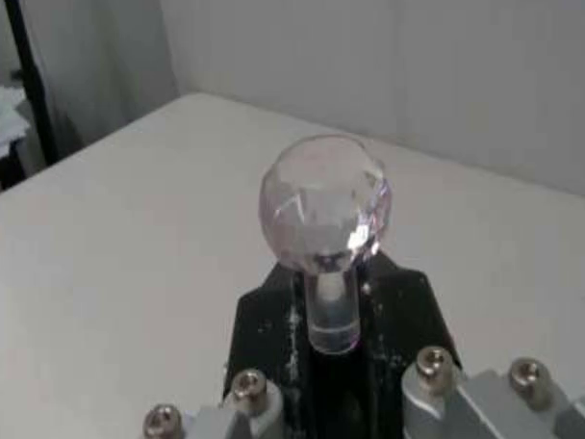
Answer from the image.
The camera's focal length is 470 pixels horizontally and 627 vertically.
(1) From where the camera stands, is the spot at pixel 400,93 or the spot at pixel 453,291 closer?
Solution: The spot at pixel 453,291, by the look of it.
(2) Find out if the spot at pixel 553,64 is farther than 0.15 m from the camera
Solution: Yes
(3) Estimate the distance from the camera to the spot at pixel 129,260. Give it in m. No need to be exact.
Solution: 0.32 m.
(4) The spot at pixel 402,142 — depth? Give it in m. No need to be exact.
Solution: It's about 0.37 m away.
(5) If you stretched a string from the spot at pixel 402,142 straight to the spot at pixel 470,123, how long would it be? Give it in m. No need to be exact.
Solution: Estimated: 0.06 m.
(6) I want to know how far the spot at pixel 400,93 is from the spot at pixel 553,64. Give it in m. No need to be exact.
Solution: It's about 0.11 m.
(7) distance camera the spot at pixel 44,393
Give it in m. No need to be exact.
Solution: Close to 0.24 m.
